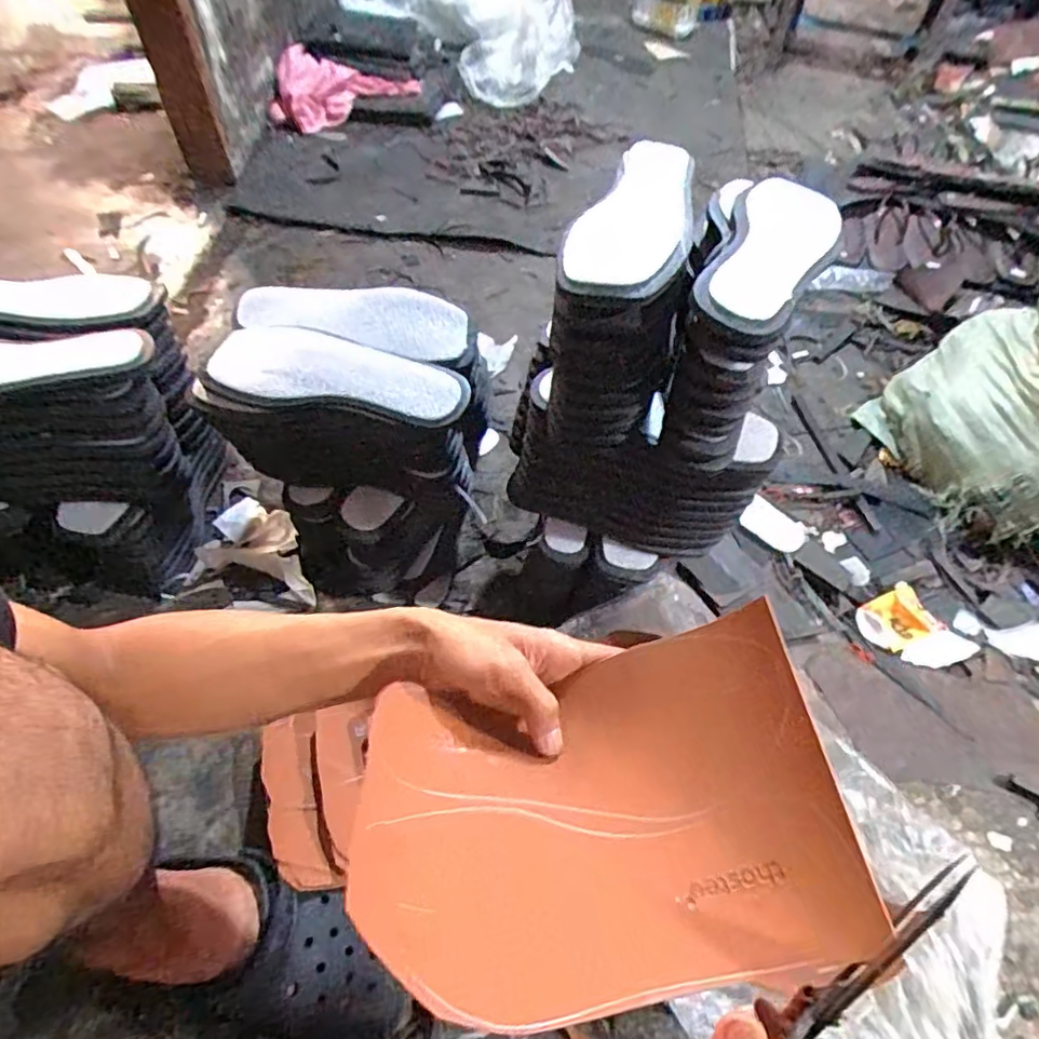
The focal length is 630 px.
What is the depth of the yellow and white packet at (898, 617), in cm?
80.4
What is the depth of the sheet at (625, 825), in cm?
33.5
